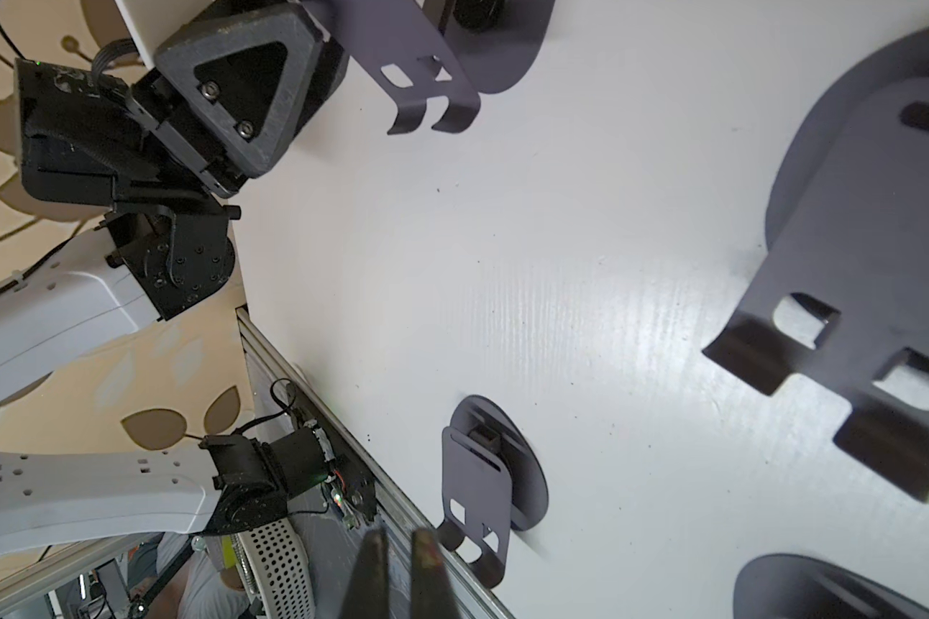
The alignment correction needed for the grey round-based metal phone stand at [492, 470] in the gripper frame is 0.05 meters to the right and 0.13 meters down.
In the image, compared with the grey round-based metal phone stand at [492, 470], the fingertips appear lower.
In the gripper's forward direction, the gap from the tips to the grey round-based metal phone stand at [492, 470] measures 0.15 meters.
